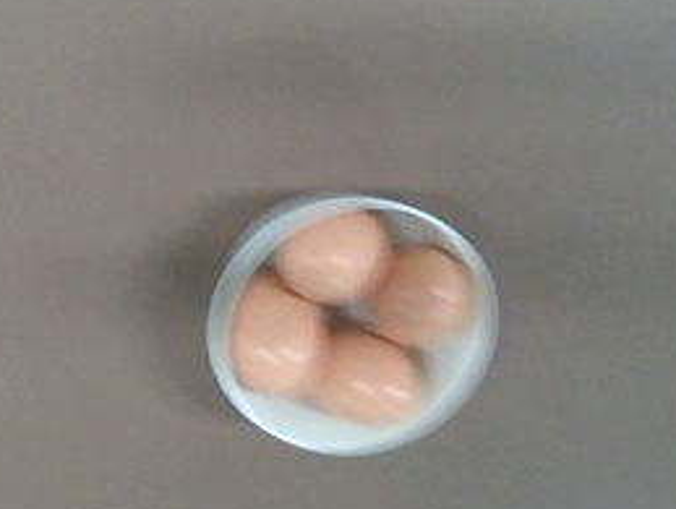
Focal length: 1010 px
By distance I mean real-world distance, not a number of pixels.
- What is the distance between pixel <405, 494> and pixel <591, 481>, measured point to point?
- about 10.0 centimetres
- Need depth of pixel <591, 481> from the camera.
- about 55.8 centimetres
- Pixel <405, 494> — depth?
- about 53.5 centimetres
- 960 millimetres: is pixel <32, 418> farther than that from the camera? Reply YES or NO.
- NO
